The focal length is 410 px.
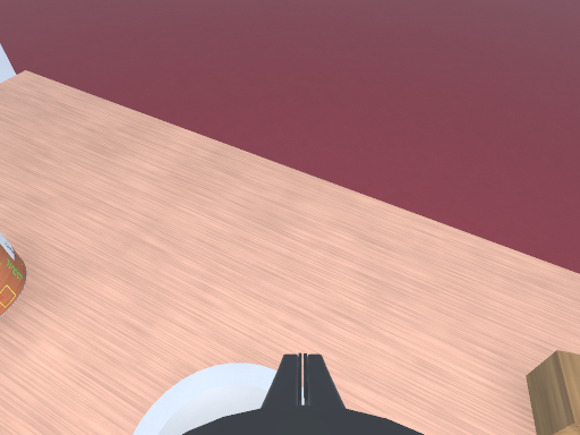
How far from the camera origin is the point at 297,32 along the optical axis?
2.516 metres

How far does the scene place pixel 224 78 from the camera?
2125mm

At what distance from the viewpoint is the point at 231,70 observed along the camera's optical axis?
7.158ft

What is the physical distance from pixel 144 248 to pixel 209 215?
0.058 metres

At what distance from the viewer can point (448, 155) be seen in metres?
1.746

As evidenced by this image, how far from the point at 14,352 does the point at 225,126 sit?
1668 millimetres

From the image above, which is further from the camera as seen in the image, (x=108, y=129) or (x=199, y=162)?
(x=108, y=129)

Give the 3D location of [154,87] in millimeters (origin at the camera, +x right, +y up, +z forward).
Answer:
(-684, 655, 2050)

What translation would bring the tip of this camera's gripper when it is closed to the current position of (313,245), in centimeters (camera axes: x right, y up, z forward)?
(1.4, 3.2, 17.7)

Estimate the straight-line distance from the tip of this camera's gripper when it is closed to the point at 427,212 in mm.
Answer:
1465

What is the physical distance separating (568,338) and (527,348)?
3.2 centimetres

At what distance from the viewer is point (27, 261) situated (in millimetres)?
308

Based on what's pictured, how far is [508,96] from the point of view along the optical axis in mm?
2075

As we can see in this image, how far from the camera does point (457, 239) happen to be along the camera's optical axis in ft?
1.092

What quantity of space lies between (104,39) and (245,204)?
8.263ft

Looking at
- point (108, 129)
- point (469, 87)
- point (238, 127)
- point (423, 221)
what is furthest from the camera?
point (469, 87)

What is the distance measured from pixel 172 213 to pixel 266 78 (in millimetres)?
1933

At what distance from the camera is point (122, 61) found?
221.8 centimetres

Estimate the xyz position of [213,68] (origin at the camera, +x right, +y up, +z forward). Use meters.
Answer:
(-0.413, 0.805, 2.193)

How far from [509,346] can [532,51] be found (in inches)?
107.54

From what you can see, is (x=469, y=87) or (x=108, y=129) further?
(x=469, y=87)

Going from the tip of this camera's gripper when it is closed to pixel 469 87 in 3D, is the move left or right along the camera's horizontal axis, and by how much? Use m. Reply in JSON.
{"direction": "right", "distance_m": 0.935}

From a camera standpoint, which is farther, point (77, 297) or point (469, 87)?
point (469, 87)

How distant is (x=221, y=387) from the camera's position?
0.673ft

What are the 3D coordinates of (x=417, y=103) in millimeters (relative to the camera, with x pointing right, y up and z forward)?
(632, 564, 2012)

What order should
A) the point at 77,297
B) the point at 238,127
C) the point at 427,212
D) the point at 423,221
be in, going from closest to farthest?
the point at 77,297, the point at 423,221, the point at 427,212, the point at 238,127
